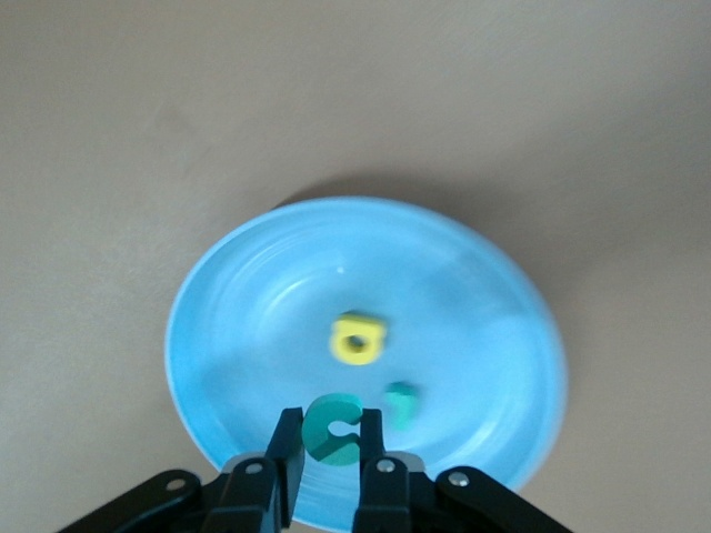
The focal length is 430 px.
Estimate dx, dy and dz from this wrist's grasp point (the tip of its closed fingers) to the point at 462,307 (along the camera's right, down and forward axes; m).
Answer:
(0.060, -0.045, 0.042)

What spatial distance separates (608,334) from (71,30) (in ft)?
0.944

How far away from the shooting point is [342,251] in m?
0.205

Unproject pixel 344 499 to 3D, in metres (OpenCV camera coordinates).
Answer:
(-0.008, 0.135, 0.254)

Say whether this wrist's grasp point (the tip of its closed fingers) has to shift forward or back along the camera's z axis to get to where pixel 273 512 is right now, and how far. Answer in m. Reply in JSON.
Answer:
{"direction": "back", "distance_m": 0.057}

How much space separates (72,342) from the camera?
10.12 inches

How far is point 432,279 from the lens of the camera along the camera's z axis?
0.204 metres

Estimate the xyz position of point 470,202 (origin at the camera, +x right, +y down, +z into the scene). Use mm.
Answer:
(50, -31, 195)

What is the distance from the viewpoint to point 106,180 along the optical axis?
217 mm

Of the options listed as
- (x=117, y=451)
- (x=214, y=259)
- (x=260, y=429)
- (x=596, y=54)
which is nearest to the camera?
(x=596, y=54)

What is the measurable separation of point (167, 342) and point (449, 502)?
0.165 metres

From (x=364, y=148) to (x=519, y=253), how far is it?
0.086 meters

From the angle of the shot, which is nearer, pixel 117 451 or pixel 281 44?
pixel 281 44

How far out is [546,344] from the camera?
0.194 metres

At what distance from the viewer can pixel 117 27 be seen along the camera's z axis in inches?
7.47

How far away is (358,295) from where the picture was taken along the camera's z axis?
214 millimetres

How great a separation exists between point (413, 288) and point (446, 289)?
15 millimetres

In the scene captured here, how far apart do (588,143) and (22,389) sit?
1.161ft

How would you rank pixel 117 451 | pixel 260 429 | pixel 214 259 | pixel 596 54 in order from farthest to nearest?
pixel 117 451
pixel 260 429
pixel 214 259
pixel 596 54

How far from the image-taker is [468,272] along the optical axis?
0.641 ft

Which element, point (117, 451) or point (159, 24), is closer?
point (159, 24)

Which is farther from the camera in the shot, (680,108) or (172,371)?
(172,371)

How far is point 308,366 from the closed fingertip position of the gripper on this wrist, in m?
0.071

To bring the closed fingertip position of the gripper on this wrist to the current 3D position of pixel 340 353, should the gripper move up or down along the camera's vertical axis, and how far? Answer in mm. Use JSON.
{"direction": "up", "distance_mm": 21}

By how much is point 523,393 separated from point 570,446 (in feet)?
0.177

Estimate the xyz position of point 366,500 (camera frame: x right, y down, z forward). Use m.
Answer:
(0.002, 0.053, 0.098)

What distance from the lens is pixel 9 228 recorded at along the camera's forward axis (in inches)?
9.24
